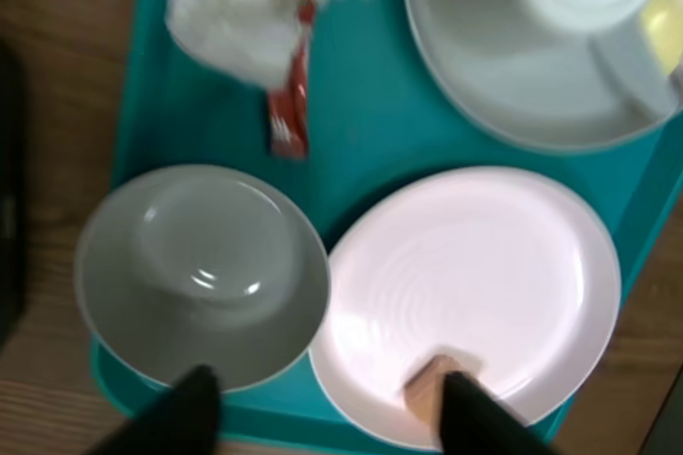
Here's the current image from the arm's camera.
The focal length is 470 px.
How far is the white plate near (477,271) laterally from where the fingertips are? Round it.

Right by 3 inches

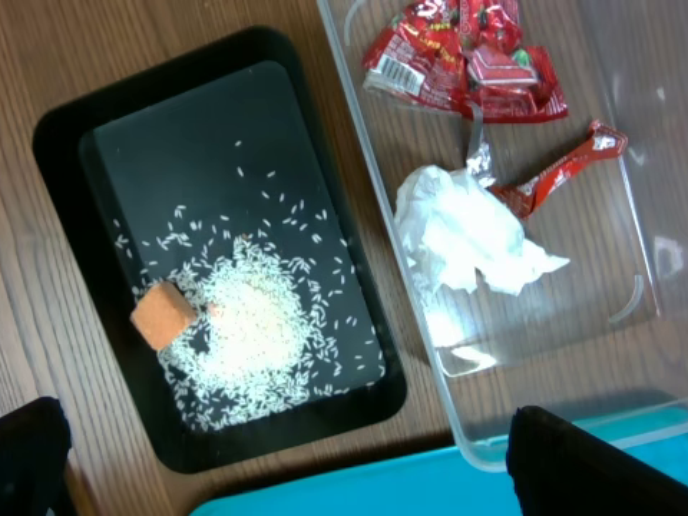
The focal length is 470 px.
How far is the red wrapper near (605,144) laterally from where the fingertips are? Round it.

Right by 8 inches

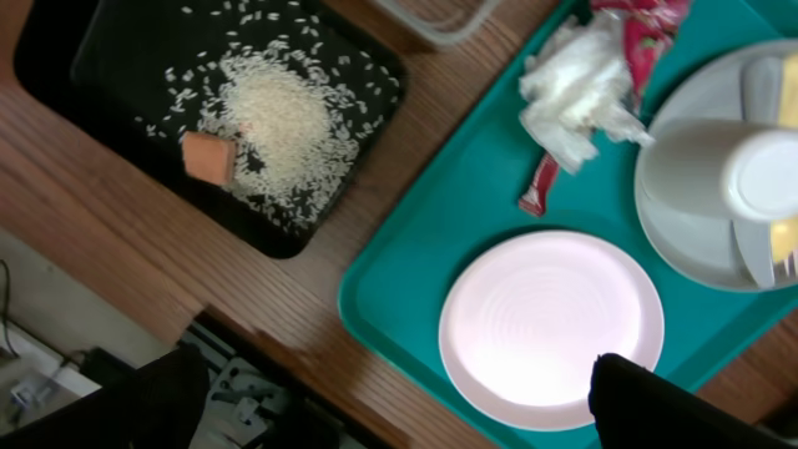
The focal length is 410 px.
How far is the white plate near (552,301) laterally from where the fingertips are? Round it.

Right by 5 inches

